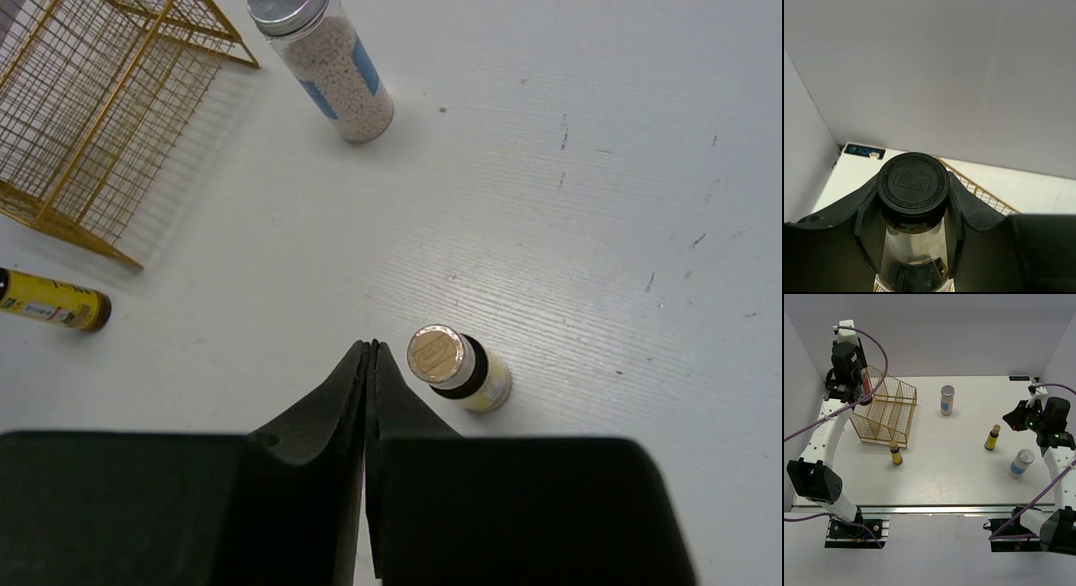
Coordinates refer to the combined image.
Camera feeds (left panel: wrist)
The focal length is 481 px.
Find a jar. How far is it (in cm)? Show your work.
Pixel: (328, 70)
Edges: (297, 80), (358, 36)
Apparent size = √((358 - 297)² + (80 - 36)²) = 75 px
Actual size ≈ 5.6 cm
Depth = focal length × actual size / apparent size = 481 × 5.6 / 75 = 35.9 cm
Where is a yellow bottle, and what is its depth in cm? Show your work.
Pixel: (49, 300)
Edges: (47, 323), (58, 282)
Apparent size = √((58 - 47)² + (323 - 282)²) = 42 px
Actual size ≈ 4.1 cm
Depth = focal length × actual size / apparent size = 481 × 4.1 / 42 = 47.0 cm
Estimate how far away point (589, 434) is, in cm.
32.9
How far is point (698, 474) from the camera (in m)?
0.304
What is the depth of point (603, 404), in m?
0.331
